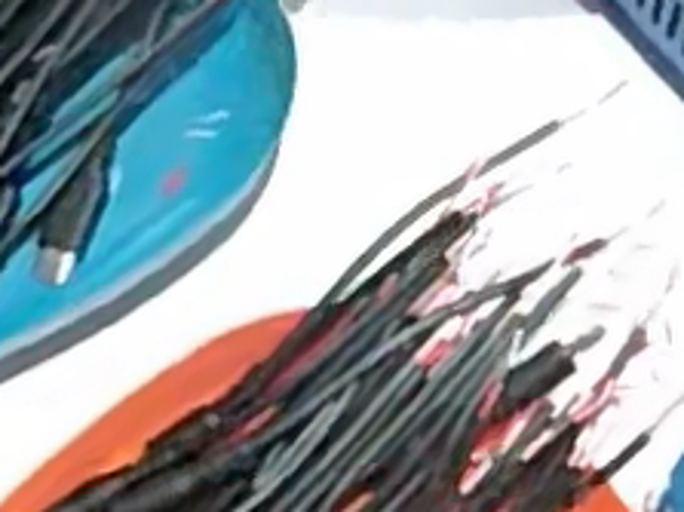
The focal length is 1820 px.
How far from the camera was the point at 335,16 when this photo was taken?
0.453 m

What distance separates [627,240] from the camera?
0.384 metres

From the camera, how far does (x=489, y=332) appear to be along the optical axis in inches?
14.83

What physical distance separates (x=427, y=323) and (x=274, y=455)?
0.136 ft

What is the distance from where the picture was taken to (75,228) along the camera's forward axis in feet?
1.383

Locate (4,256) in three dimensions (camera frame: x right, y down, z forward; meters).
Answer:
(-0.075, 0.000, 0.414)

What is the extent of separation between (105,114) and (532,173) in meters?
0.102

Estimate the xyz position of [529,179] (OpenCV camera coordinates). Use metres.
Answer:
(0.040, -0.016, 0.387)

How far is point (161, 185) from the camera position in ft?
1.415

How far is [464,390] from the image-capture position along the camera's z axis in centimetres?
37.4

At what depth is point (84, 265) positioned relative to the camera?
418mm

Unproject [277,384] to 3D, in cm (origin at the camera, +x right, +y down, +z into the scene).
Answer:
(-1.3, 2.7, 38.1)

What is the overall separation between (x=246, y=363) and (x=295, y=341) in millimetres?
11

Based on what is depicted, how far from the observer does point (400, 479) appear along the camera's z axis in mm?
371

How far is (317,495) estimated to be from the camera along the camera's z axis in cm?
36.8
